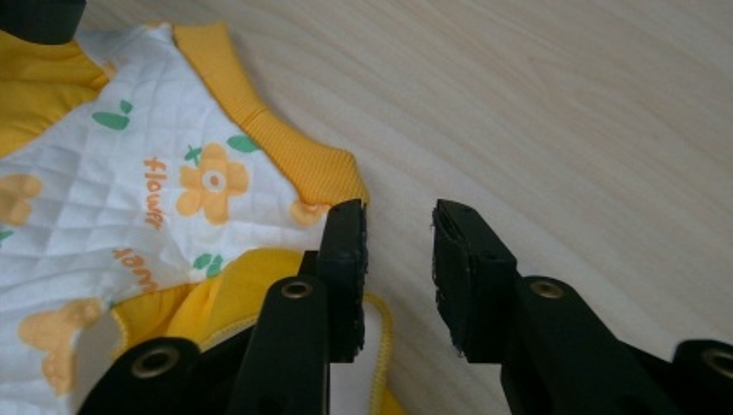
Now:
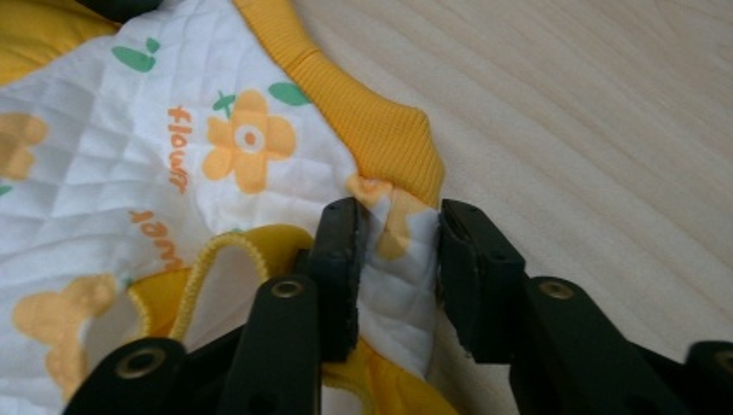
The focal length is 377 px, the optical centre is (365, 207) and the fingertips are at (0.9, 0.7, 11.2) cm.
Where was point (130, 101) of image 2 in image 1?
[110, 155]
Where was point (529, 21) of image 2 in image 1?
[434, 78]
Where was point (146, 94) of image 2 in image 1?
[123, 148]
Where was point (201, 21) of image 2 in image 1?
[169, 87]
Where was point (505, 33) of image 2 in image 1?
[415, 88]
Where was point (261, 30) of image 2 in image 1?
[221, 95]
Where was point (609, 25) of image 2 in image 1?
[496, 78]
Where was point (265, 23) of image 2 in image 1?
[224, 89]
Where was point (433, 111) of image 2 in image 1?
[358, 152]
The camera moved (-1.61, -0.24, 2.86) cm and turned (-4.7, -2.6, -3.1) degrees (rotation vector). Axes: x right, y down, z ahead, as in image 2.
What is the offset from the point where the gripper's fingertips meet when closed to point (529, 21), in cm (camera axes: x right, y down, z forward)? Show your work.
Same point in image 1: (434, 78)
Lens distortion: small
With the camera's turn undone = (434, 78) rotated by (4.7, 2.6, 3.1) degrees = (462, 45)
Parallax in x = 462 - 529 = -67 px
Pixels from centre = 462 - 365 = 97 px
Depth = (focal length * move right - pixels from centre * move ahead) / parallax = (377 * (-1.61) - 97 * 2.86) / (-67) = (-606.97 - 277.42) / (-67) = -884.39 / (-67) = 13.2 cm
Right of the camera = (x - centre x) * depth / focal length = (529 - 365) * 13.2 / 377 = 5.7 cm
Down from the camera = (y - centre y) * depth / focal length = (21 - 207) * 13.2 / 377 = -6.5 cm
From the fingertips = (right, down, depth) - fingertips = (5.7, -6.5, 13.2) - (0.9, 0.7, 11.2) = (4.8, -7.2, 2.0) cm
Would closing now pinch that exact spot? no
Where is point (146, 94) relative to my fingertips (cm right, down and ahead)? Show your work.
Same point in image 1: (123, 148)
Lens distortion: small, but the shift is too small to rely on once the turn is undone
Estimated depth: about 11.8 cm
Right of the camera = (x - centre x) * depth / focal length = (146 - 365) * 11.8 / 377 = -6.9 cm
Down from the camera = (y - centre y) * depth / focal length = (94 - 207) * 11.8 / 377 = -3.5 cm
From the fingertips = (right, down, depth) - fingertips = (-6.9, -3.5, 11.8) - (0.9, 0.7, 11.2) = (-7.8, -4.2, 0.6) cm
Would closing now pinch that exact spot? no
